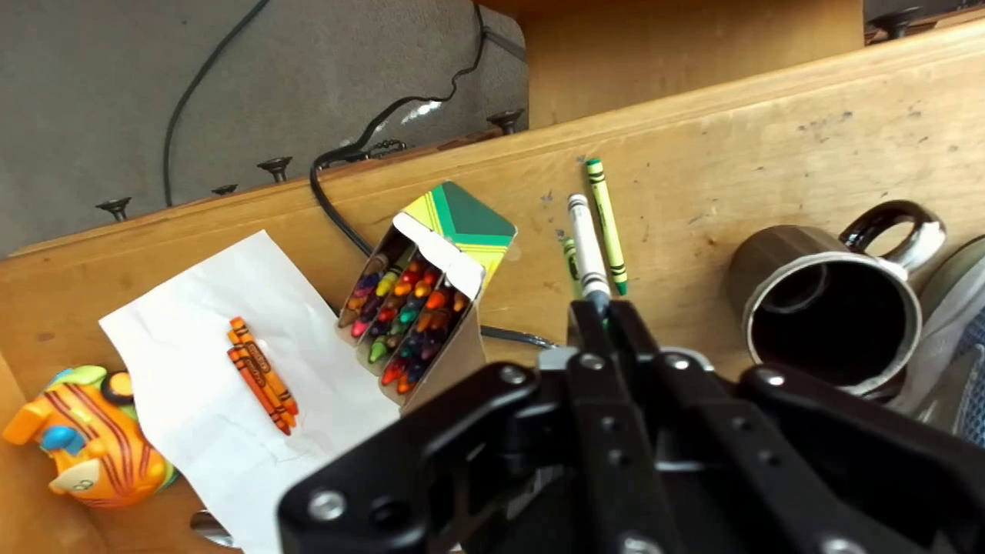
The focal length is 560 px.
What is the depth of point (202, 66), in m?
1.18
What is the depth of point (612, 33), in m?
0.64
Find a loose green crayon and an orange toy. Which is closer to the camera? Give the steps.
Loose green crayon: pixel (608, 224), depth ≈ 34.7 cm
Orange toy: pixel (108, 438), depth ≈ 44.1 cm
Compare the depths: 34.7 < 44.1
Closer: loose green crayon
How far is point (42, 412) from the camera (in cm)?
43.2
